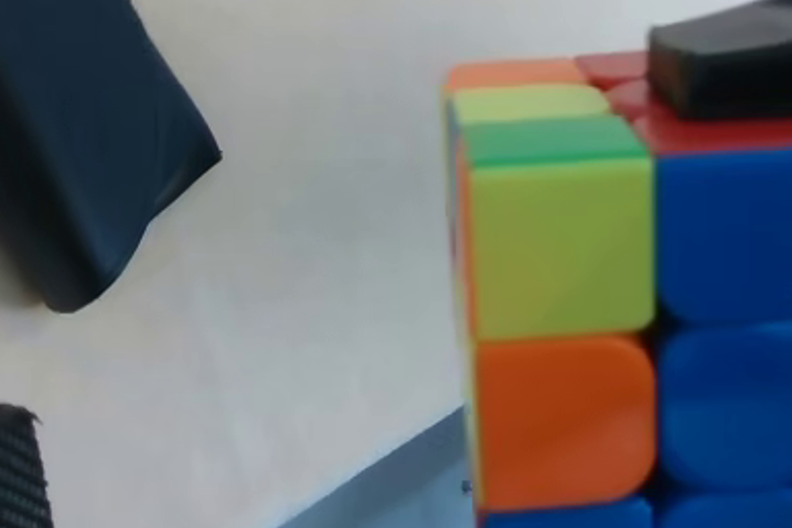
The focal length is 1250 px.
The horizontal and vertical correction to target the cube is 2 centimeters right and 0 centimeters up.
The distance separating the long black pouch from the fingertips is 27 centimeters.
The remaining forward travel before the fingers are even with the cube is 1 centimeter.
